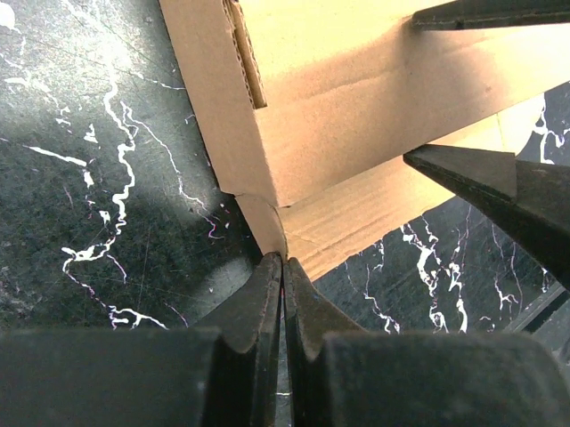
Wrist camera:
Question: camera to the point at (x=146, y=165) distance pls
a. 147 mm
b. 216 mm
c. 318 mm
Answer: a

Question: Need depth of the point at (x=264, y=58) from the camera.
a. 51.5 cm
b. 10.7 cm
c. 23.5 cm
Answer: b

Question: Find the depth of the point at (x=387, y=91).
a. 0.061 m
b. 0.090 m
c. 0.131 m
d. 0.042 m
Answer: c

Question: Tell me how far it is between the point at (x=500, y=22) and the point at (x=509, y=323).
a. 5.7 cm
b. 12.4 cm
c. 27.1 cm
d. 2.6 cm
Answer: c

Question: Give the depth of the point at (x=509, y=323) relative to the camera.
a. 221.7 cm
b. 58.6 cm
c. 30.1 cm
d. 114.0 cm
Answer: c

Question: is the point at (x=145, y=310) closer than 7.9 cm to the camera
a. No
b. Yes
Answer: a

